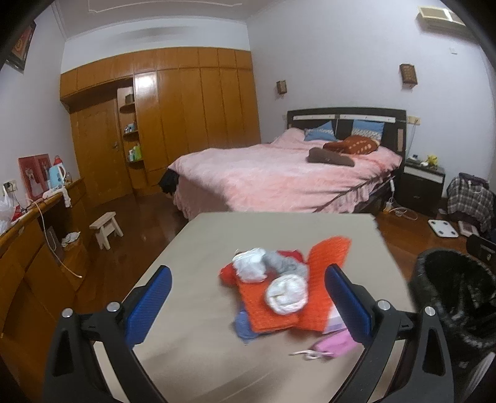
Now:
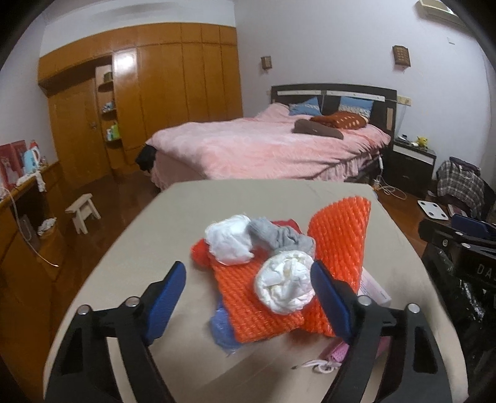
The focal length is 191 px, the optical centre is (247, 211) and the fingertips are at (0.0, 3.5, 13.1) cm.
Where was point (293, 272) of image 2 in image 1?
[288, 287]
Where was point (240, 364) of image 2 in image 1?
[253, 350]
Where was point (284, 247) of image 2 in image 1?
[286, 271]
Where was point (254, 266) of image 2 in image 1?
[266, 283]
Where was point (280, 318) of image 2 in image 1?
[281, 317]
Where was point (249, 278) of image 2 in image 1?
[262, 291]
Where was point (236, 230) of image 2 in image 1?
[255, 260]
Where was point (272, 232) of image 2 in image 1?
[278, 262]
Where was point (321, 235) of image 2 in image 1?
[314, 263]
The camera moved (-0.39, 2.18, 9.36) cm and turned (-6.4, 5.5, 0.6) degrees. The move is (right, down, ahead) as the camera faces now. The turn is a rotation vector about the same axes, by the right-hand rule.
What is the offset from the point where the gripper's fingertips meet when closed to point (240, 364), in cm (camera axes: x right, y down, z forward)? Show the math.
In image 1: (253, 350)
Lens distortion: significant, but it mostly cancels in the depth
With the camera's turn undone = (253, 350) rotated by (6.4, -5.5, -0.6) degrees = (236, 320)
Shift in y = 320 − 364 = -44 px
Pixels from centre = 320 − 211 = 109 px
Depth = (focal length × move down − pixels from centre × move ahead) / shift = (191 × 2.18 − 109 × 9.36) / (-44) = (416.38 − 1020.24) / (-44) = -603.86 / (-44) = 13.7 cm
Right of the camera ≈ -0.7 cm
Down from the camera ≈ 14.5 cm
From the fingertips = (right, down, depth) − fingertips = (-0.7, 14.5, 13.7) − (0.0, 3.5, 13.1) = (-0.7, 11.0, 0.6) cm
Is that point where the fingertips would close? no
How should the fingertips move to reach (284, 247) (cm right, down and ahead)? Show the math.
In image 1: (286, 271)
Lens distortion: too large to triangulate
Depth ≈ 17.6 cm
Right of the camera = (x − centre x) × depth / focal length = (284 − 247) × 17.6 / 191 = 3.4 cm
Down from the camera = (y − centre y) × depth / focal length = (247 − 211) × 17.6 / 191 = 3.3 cm
From the fingertips = (right, down, depth) − fingertips = (3.4, 3.3, 17.6) − (0.0, 3.5, 13.1) = (3.4, -0.2, 4.5) cm
Is that point where the fingertips would close? no
